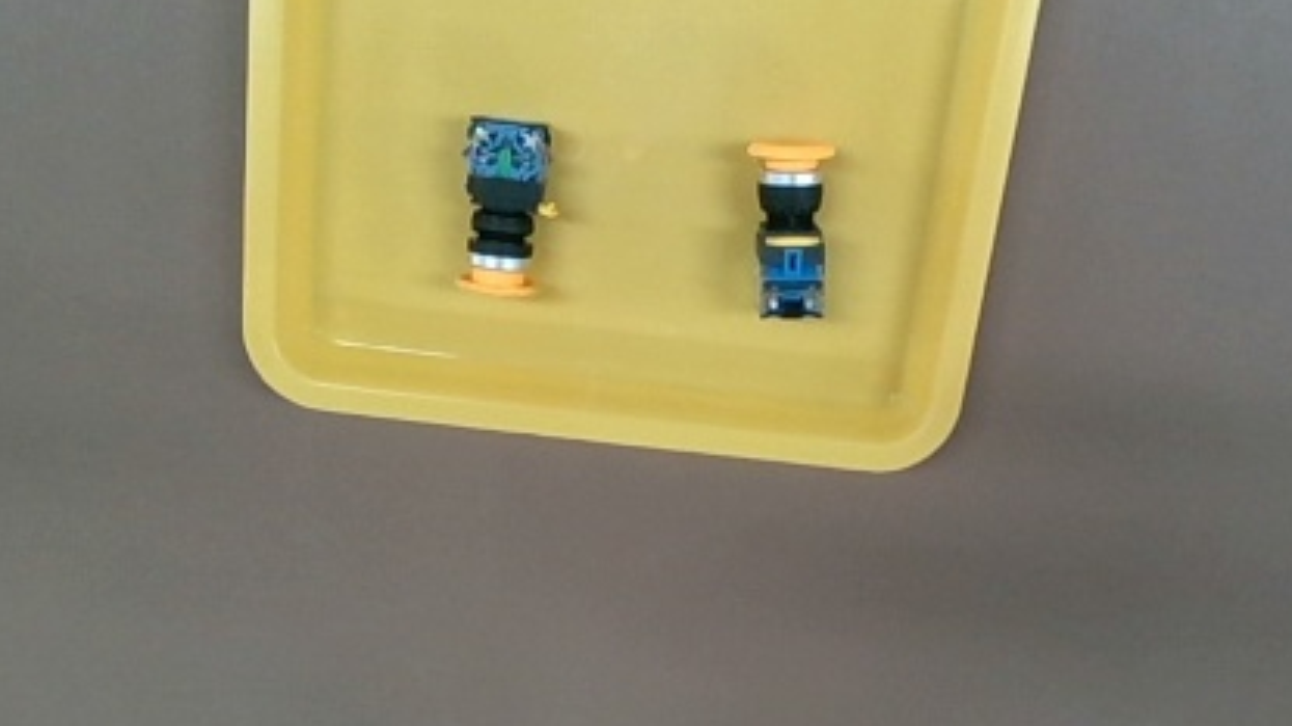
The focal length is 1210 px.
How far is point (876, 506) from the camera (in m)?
0.611
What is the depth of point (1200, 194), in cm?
57.0
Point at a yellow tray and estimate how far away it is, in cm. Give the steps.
Position in the image: (670, 1)
Endpoints: (251, 89), (1001, 186)
Size in the image = sqrt((1001 - 251)^2 + (186 - 89)^2) = 756 px
True size ≈ 33.1 cm
Distance = focal length * true size / size in the image = 1210 * 33.1 / 756 = 53.0 cm
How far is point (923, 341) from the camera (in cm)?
57.5
